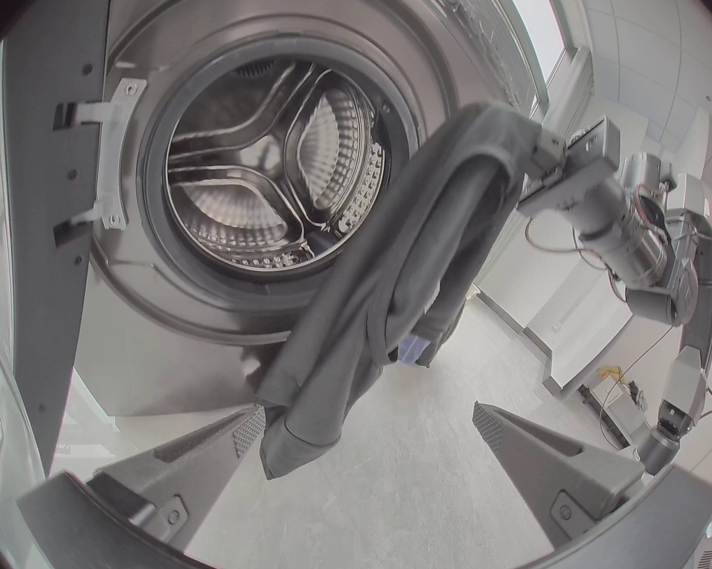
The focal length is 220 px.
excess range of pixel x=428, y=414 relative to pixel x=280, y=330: 30.4 centimetres.
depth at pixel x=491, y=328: 166.6 centimetres.
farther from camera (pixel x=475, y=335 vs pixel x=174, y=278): Pixel x=475, y=335.
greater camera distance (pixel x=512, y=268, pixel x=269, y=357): Pixel x=512, y=268.
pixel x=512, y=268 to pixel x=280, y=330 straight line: 231.5 centimetres.
